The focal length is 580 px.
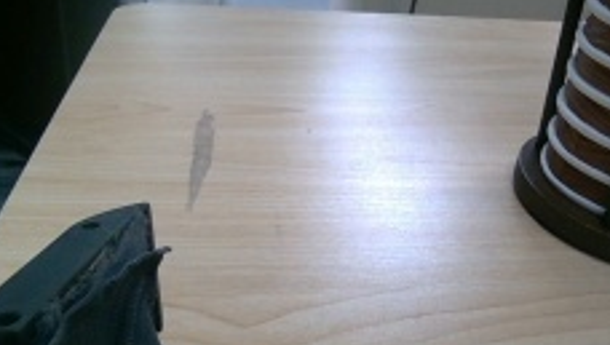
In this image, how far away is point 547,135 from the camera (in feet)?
0.817

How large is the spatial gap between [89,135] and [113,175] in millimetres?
41

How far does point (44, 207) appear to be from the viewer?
23.5 centimetres

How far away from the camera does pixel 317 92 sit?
34.9 cm

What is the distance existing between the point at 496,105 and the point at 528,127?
0.095 feet

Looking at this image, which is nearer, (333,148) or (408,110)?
(333,148)

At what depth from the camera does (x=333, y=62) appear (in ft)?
1.284

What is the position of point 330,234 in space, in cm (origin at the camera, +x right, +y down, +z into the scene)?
(1.0, 2.5, 22.8)

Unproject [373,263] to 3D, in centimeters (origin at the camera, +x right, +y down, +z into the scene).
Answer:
(2.6, 3.4, 21.4)

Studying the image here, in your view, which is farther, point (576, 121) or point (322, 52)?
point (322, 52)

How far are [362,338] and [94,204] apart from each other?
12.3cm

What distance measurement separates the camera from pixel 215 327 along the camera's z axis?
0.183 metres

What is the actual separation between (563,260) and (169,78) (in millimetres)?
239

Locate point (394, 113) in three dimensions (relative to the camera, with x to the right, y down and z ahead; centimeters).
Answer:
(5.1, -3.3, 32.9)

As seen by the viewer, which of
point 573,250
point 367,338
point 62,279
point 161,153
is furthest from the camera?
point 161,153

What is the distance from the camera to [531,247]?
0.226 meters

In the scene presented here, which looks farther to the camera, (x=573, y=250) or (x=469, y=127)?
(x=469, y=127)

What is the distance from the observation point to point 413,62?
1.317 feet

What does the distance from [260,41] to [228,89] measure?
0.292ft

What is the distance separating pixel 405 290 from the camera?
7.92 inches

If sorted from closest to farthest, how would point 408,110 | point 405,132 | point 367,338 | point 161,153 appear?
point 367,338, point 161,153, point 405,132, point 408,110

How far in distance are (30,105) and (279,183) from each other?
1.267m

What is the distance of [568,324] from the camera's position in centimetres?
18.9
